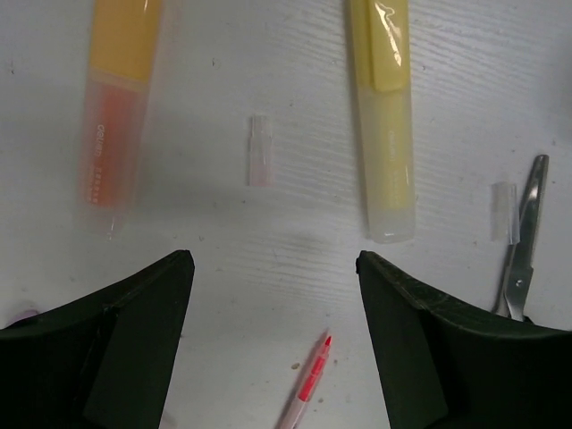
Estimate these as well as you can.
(1) From the camera's view, which way should the gripper move to get away from the scissors: left or right?
Solution: left
(2) Told to pick the object farther left in the photo, which should the robot choose: the scissors or the orange highlighter at 126,24?
Solution: the orange highlighter
(3) Put a dot at the midpoint of the orange highlighter at 126,24 and the yellow highlighter at 380,21: is the yellow highlighter at 380,21 to the dot's right or left?
Solution: right
(4) To approach the yellow highlighter at 380,21 from its side facing toward the gripper, should you come in from the left or right, in the camera's view?
Solution: left
(5) If pixel size alone were used to judge real size, would that method underestimate or overestimate the scissors relative to the orange highlighter at 126,24?
Solution: underestimate
(6) If this were one lens of a stereo pair, which would show the smaller disparity between left and right images: the orange highlighter at 126,24 or the scissors?
Solution: the scissors
